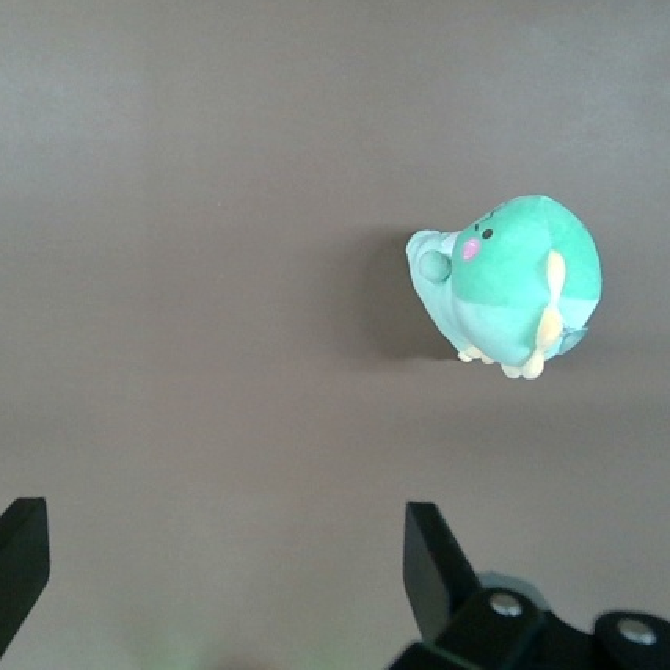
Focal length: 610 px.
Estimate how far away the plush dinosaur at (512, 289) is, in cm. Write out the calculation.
True size: about 12.1 cm
Edges: (487, 215), (541, 374)
Size in the image = sqrt((541 - 487)^2 + (374 - 215)^2) = 168 px
Depth = focal length * true size / size in the image = 610 * 12.1 / 168 = 43.9 cm
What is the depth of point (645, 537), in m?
0.637
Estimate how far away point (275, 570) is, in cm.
64.6
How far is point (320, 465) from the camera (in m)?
0.626
